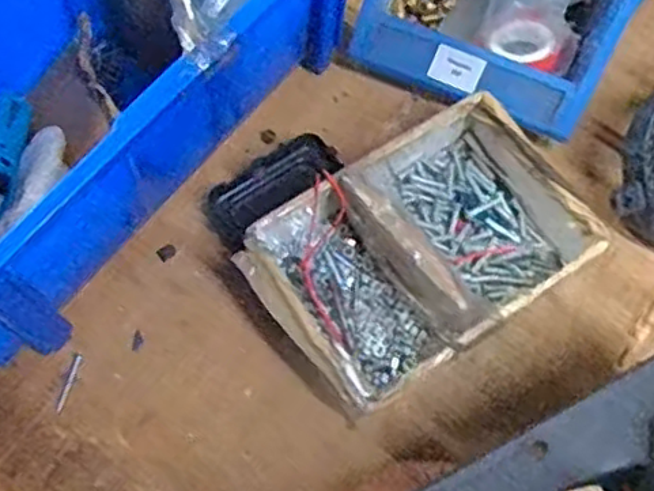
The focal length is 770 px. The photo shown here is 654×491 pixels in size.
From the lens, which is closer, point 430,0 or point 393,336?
point 393,336

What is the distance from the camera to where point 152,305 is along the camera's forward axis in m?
0.599

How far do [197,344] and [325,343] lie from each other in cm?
12.6

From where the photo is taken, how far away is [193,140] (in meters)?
0.574

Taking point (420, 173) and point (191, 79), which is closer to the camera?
point (191, 79)

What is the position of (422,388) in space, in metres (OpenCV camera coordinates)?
(0.069, 0.104, 0.591)

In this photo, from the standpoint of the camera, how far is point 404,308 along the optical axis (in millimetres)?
601

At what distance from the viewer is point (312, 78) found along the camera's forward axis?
65.7cm

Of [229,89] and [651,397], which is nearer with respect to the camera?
[651,397]

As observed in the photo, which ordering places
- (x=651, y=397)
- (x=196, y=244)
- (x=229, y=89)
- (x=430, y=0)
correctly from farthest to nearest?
1. (x=430, y=0)
2. (x=196, y=244)
3. (x=229, y=89)
4. (x=651, y=397)

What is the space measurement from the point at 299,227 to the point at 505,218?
162 mm

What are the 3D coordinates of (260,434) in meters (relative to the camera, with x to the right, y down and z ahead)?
(-0.050, 0.138, 0.579)

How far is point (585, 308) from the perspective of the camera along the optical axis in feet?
2.033

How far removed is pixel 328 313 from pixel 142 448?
0.168m

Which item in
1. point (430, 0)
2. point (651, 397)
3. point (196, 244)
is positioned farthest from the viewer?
point (430, 0)

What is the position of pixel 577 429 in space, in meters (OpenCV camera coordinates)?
(0.136, 0.100, 0.449)

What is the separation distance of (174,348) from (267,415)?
86 mm

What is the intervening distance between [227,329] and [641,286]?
32.4 cm

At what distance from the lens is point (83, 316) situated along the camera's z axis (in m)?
0.585

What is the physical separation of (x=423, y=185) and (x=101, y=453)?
0.318 m

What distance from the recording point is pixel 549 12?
0.605 meters

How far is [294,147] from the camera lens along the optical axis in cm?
62.6

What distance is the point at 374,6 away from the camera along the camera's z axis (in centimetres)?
63.5
